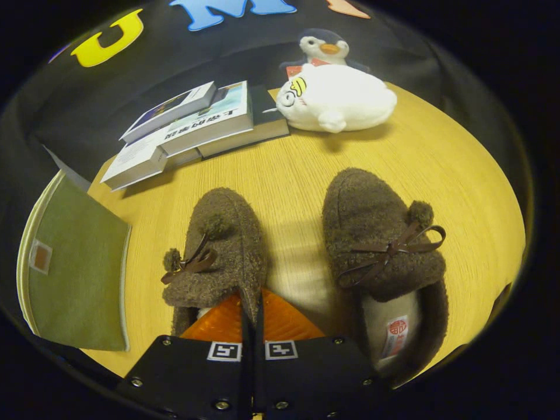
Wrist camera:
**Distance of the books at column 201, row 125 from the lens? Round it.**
About 25 cm

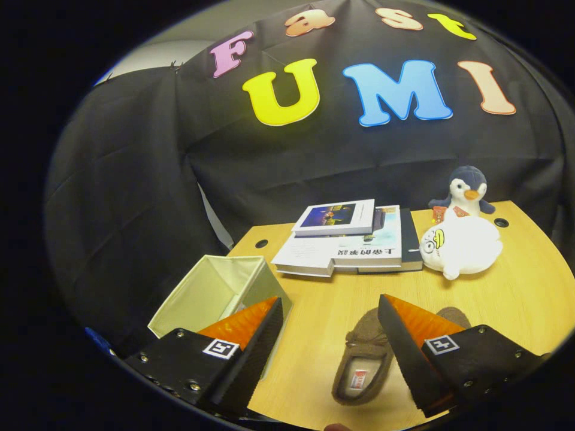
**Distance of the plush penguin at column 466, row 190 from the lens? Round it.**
About 31 cm

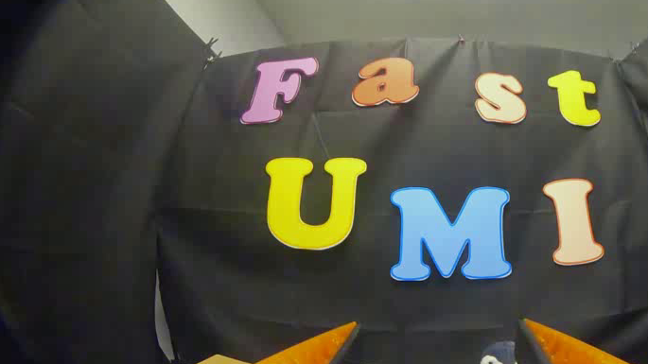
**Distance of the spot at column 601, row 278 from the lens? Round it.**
About 56 cm

